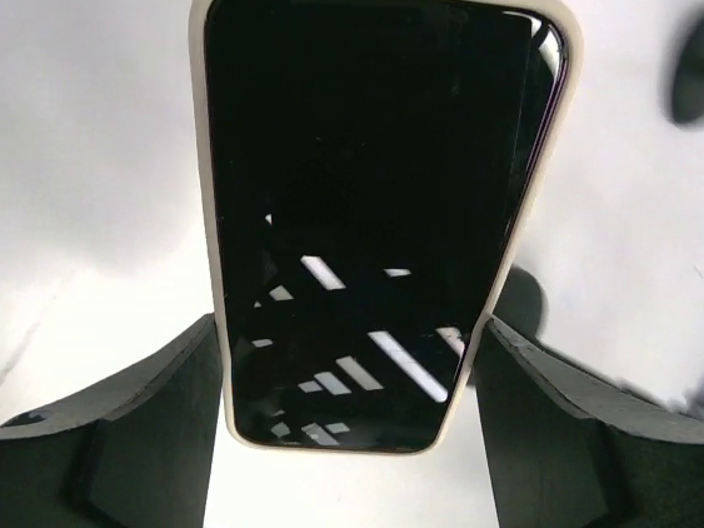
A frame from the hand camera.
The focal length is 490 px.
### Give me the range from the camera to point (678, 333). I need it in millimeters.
That's 683 millimeters.

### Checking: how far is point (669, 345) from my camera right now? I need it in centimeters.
Looks like 68.1 centimeters.

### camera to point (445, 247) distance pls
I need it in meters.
Its depth is about 0.113 meters.

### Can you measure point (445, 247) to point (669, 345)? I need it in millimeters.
About 721 millimeters.

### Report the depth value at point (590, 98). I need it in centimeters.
It's roughly 40.7 centimeters from the lens.

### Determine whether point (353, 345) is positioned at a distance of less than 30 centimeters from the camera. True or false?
true

